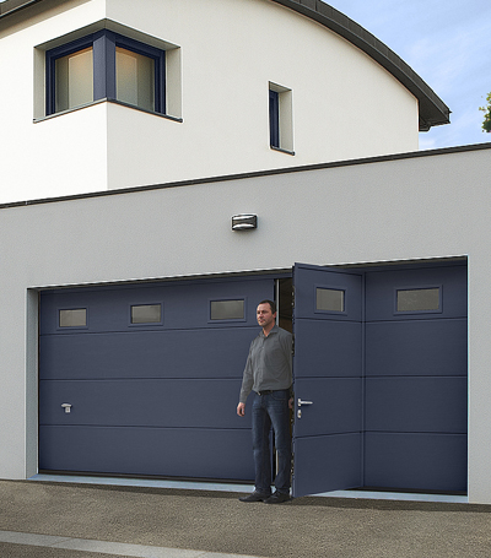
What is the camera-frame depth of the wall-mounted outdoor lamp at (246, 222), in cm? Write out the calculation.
Edge pixels: (231, 223), (257, 221)
True size across the line of sight ≈ 28.6 cm
Size in the image = sqrt((257 - 231)^2 + (223 - 221)^2) = 26 px
Focal length ≈ 760 px
Distance from the camera = focal length * true size / size in the image = 760 * 28.6 / 26 = 836.0 cm
